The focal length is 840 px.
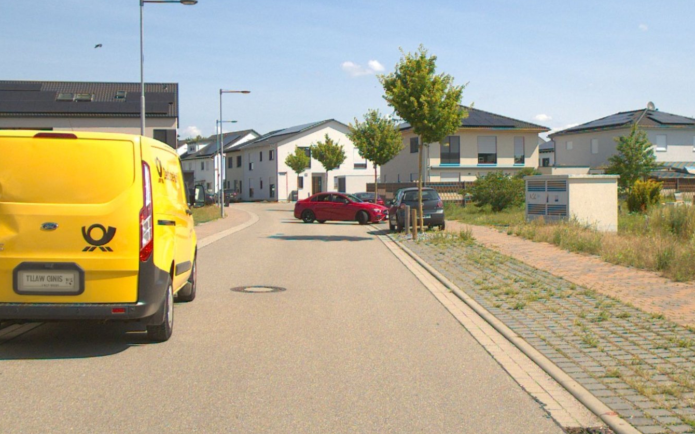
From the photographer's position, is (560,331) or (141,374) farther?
(560,331)

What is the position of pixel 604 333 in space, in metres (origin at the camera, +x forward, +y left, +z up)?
(8.73, -2.69, -1.16)

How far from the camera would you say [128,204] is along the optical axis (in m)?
7.68

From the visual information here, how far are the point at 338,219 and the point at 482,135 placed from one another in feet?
98.7

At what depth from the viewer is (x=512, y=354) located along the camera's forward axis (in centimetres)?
809

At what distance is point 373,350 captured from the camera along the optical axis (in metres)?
8.13

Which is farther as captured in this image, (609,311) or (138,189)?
(609,311)

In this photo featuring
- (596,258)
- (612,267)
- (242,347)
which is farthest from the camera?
(596,258)

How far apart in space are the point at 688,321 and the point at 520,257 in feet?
26.3

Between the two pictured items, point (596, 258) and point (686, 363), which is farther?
point (596, 258)

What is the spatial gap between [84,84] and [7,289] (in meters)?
60.1

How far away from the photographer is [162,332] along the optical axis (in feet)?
27.5

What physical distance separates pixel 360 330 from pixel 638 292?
15.0 ft

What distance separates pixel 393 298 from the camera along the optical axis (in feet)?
39.2

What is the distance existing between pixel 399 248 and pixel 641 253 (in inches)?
305

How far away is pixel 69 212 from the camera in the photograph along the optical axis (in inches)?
299

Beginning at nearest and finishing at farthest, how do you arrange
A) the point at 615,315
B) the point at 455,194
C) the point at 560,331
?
1. the point at 560,331
2. the point at 615,315
3. the point at 455,194

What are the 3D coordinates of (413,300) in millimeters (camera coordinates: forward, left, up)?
(11775, -927, -1120)

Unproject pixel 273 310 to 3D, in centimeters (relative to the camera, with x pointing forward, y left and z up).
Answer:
(1064, 94, -113)

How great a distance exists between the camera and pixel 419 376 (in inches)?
283

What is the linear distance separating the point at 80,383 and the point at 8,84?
61695 millimetres

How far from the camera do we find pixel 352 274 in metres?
15.2

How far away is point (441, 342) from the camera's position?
8.59 meters
